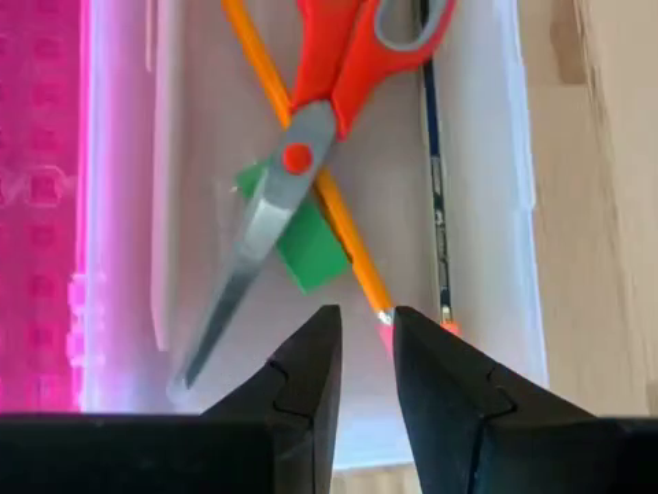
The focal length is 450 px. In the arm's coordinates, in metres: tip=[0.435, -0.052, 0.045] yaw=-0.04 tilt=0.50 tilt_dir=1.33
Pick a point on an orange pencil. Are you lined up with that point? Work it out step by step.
Orange pencil: pixel (351, 254)
Going straight down, the gripper lands at: (347, 325)
Offset right in the picture ≈ 0.000 m
Offset up in the picture ≈ 0.024 m
Picture right, in the arm's axes = (cos(yaw), sin(yaw)) = (cos(-0.04), sin(-0.04)) = (0.999, -0.040)
Picture up, in the arm's axes = (-sin(yaw), cos(yaw)) = (0.040, 0.999)
Move = offset right × picture right + offset up × picture up = 0.000 × (0.999, -0.040) + 0.024 × (0.040, 0.999) = (0.001, 0.024) m
New position = tip + move = (0.435, -0.052) + (0.001, 0.024) = (0.436, -0.028) m
Distance to move = √(0.001² + 0.024²) = 0.024 m
Lined up (within 0.02 m)? 0.024 ≥ 0.02, so no
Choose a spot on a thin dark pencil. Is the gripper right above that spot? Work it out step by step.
Thin dark pencil: pixel (436, 180)
Going straight down, the gripper lands at: (347, 325)
Offset right in the picture ≈ 0.034 m
Offset up in the picture ≈ 0.053 m
Picture right, in the arm's axes = (cos(yaw), sin(yaw)) = (cos(-0.04), sin(-0.04)) = (0.999, -0.040)
Picture up, in the arm's axes = (-sin(yaw), cos(yaw)) = (0.040, 0.999)
Move = offset right × picture right + offset up × picture up = 0.034 × (0.999, -0.040) + 0.053 × (0.040, 0.999) = (0.036, 0.052) m
New position = tip + move = (0.435, -0.052) + (0.036, 0.052) = (0.471, 0.000) m
Distance to move = √(0.036² + 0.052²) = 0.063 m
Lined up (within 0.02 m)? 0.063 ≥ 0.02, so no
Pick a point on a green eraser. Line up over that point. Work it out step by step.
Green eraser: pixel (305, 247)
Going straight down, the gripper lands at: (347, 325)
Offset right in the picture ≈ -0.016 m
Offset up in the picture ≈ 0.026 m
Picture right, in the arm's axes = (cos(yaw), sin(yaw)) = (cos(-0.04), sin(-0.04)) = (0.999, -0.040)
Picture up, in the arm's axes = (-sin(yaw), cos(yaw)) = (0.040, 0.999)
Move = offset right × picture right + offset up × picture up = -0.016 × (0.999, -0.040) + 0.026 × (0.040, 0.999) = (-0.015, 0.027) m
New position = tip + move = (0.435, -0.052) + (-0.015, 0.027) = (0.420, -0.025) m
Distance to move = √((-0.015)² + 0.027²) = 0.031 m
Lined up before the move (within 0.02 m)? 0.031 ≥ 0.02, so no
